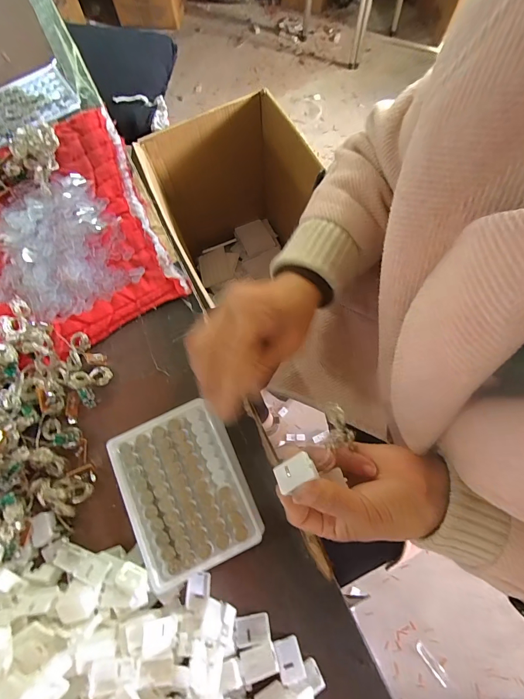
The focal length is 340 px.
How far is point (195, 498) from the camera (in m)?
0.289
